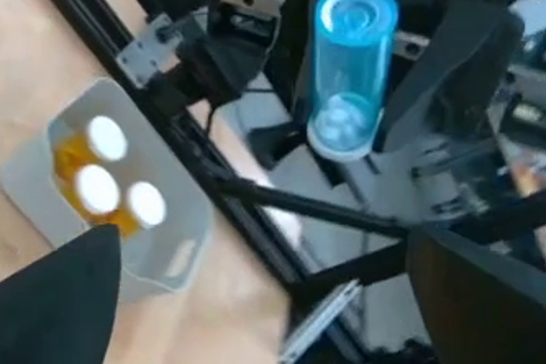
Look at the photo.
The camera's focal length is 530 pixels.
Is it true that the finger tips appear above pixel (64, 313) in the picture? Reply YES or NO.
YES
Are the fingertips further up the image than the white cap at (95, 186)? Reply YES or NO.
NO
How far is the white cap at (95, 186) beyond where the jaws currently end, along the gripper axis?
Approximately 33.4 cm
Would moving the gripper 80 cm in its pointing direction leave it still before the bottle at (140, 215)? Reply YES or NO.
NO
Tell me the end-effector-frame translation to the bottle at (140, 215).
Left: 8.6 cm, then down: 16.8 cm, then forward: 35.8 cm
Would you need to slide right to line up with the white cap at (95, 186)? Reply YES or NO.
NO
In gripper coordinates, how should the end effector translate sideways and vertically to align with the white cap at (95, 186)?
Left: 12.0 cm, then down: 12.8 cm
